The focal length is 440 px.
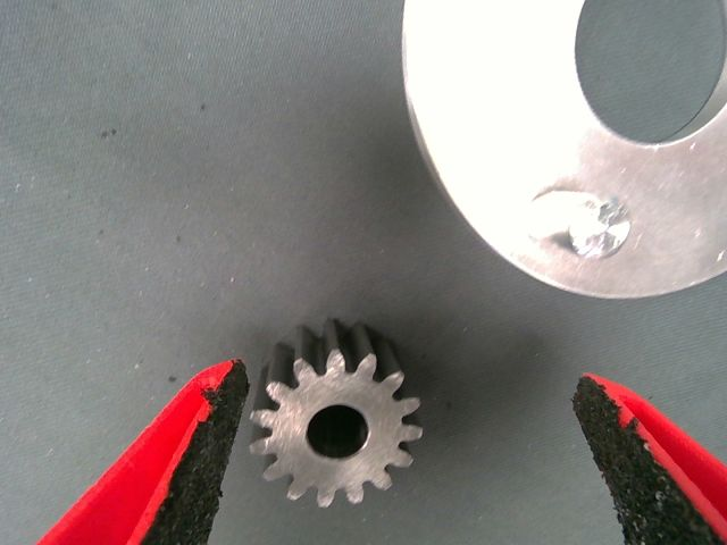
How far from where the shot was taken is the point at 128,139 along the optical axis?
0.345ft

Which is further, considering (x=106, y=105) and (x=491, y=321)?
(x=491, y=321)

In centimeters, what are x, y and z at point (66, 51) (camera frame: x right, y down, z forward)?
(-7.0, -5.2, 10.0)

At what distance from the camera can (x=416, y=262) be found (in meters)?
0.122

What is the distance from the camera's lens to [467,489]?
0.461 ft

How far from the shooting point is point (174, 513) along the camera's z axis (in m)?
0.065

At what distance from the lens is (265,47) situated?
0.346 ft

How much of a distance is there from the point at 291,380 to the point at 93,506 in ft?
0.166

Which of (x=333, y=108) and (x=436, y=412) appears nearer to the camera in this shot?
(x=333, y=108)

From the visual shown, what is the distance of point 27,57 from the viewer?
0.099 metres

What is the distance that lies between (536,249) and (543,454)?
2.74 inches

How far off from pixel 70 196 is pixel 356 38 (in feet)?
0.261

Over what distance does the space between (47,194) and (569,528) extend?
18.6 cm

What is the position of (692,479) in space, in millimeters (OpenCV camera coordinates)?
(48, 30, 65)

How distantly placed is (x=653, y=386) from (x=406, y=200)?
4.05 inches

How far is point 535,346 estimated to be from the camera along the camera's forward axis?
13.3cm

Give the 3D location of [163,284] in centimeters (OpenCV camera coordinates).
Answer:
(-5.4, 0.2, 11.4)

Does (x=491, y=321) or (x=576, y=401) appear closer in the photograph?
(x=576, y=401)

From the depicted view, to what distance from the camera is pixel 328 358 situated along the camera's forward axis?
0.347 feet

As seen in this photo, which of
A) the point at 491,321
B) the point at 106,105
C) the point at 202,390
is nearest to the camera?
the point at 202,390

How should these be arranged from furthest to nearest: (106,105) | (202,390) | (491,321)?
1. (491,321)
2. (106,105)
3. (202,390)

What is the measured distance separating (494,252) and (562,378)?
48mm

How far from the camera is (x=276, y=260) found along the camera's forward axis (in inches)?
4.59
